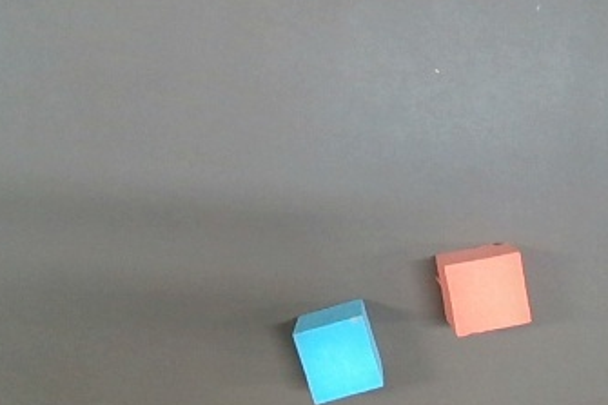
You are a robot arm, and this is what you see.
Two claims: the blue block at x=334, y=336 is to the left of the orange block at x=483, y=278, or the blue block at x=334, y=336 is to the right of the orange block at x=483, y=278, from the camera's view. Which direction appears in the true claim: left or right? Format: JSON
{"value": "left"}

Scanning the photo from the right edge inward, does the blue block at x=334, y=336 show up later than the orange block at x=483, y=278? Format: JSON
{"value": "yes"}

